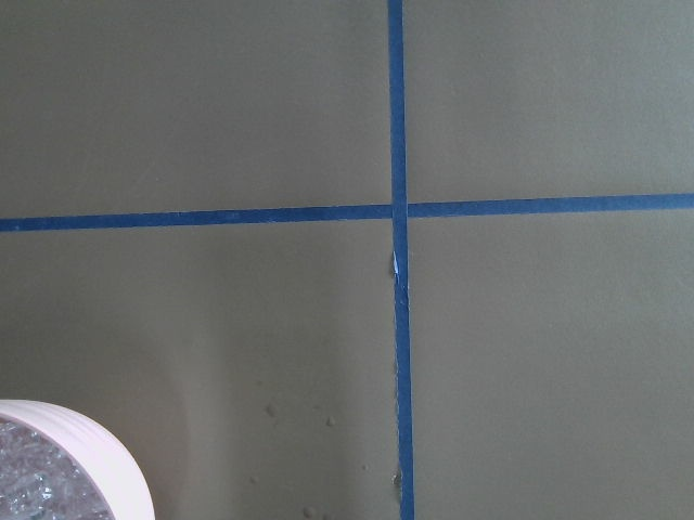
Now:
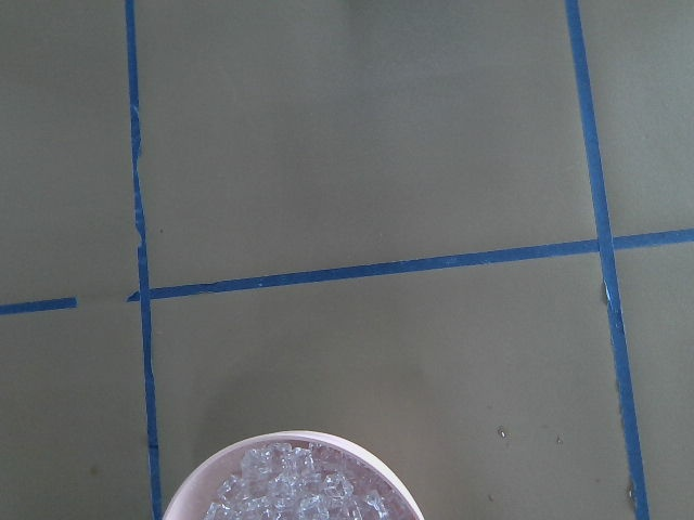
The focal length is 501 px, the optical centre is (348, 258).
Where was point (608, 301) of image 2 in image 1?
[396, 274]
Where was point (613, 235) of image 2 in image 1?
[408, 201]
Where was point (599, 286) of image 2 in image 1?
[388, 257]
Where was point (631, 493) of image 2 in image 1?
[398, 481]
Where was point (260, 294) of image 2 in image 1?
[16, 239]
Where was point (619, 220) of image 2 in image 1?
[416, 185]
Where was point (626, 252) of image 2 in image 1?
[419, 222]
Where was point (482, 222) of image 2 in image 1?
[269, 175]
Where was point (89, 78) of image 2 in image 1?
out of view
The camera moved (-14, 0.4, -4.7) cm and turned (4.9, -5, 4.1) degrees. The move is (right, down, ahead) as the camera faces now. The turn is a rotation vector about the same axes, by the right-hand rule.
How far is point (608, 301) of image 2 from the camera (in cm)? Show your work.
Same point in image 1: (396, 274)
Lens distortion: small
Without the rotation = (396, 274) rotated by (-4.9, 5, -4.1) degrees = (444, 312)
Disparity in x = 444 - 608 = -164 px
Pixels from centre = 444 - 348 = 96 px
Depth = (focal length × move right - pixels from centre × move ahead) / disparity = (501 × (-14) - 96 × (-4.7)) / (-164) = (-7014 - (-451.2)) / (-164) = -6562.8 / (-164) = 40.0 cm
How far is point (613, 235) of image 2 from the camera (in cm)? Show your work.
Same point in image 1: (408, 201)
Lens distortion: small
Without the rotation = (408, 201) rotated by (-4.9, 5, -4.1) degrees = (450, 238)
Disparity in x = 450 - 613 = -163 px
Pixels from centre = 450 - 348 = 102 px
Depth = (focal length × move right - pixels from centre × move ahead) / disparity = (501 × (-14) - 102 × (-4.7)) / (-163) = (-7014 - (-479.4)) / (-163) = -6534.6 / (-163) = 40.1 cm
